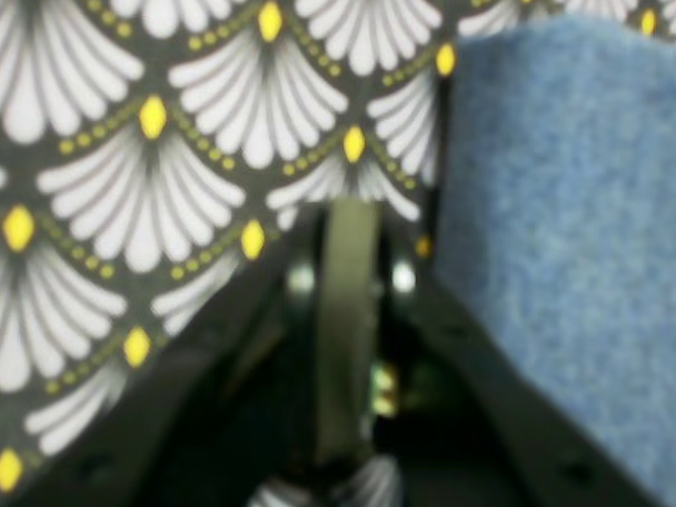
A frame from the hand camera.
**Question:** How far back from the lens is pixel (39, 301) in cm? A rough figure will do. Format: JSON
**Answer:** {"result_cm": 10}

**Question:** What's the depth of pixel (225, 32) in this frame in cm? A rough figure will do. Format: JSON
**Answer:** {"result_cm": 11}

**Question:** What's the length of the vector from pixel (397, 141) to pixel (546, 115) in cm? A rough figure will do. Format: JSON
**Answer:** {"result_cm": 3}

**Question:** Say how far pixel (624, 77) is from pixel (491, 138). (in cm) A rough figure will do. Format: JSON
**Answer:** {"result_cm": 3}

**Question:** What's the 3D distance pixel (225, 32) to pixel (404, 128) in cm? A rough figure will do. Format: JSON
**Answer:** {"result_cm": 4}

